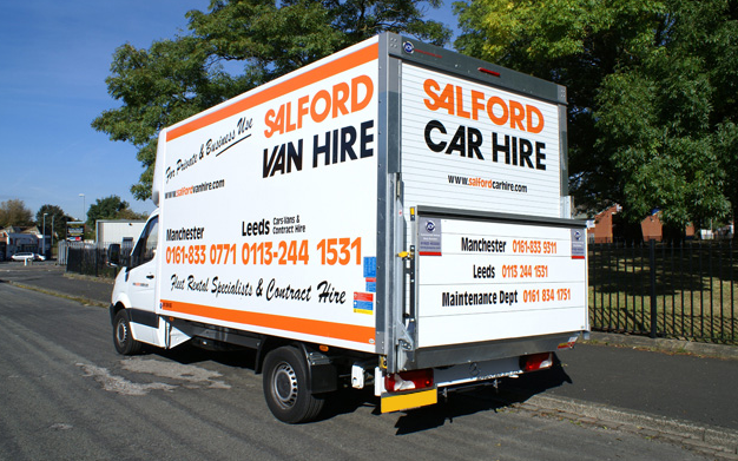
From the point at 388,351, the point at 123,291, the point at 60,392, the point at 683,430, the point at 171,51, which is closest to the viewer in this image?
the point at 388,351

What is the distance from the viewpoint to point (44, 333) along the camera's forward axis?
1175 cm

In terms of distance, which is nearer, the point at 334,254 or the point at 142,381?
the point at 334,254

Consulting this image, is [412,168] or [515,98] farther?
[515,98]

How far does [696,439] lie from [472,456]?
84.3 inches

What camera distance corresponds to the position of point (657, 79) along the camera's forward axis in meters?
11.5

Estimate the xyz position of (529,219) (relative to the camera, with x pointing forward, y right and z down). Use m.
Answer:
(5.32, 1.52, -0.10)

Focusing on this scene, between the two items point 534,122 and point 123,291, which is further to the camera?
point 123,291

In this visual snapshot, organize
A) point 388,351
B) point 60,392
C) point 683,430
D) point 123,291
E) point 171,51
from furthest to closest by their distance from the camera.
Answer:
point 171,51 → point 123,291 → point 60,392 → point 683,430 → point 388,351

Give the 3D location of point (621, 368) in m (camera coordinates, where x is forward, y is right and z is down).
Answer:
(7.47, 3.34, 1.82)

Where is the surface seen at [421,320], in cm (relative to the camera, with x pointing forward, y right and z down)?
(445, 41, 71)

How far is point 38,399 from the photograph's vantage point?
6.40 meters

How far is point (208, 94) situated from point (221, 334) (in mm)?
13428

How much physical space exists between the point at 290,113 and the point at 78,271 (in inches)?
1240

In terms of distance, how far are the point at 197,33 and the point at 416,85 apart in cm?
1605

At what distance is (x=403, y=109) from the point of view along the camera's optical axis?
4.68 metres

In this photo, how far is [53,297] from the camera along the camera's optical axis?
2087cm

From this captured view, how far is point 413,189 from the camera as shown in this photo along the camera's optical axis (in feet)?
15.3

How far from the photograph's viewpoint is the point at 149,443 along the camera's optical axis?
4.92 metres

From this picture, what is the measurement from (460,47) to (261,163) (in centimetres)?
1425

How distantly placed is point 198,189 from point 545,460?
5035mm

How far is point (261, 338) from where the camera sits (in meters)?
5.94

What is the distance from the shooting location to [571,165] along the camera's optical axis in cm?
1951
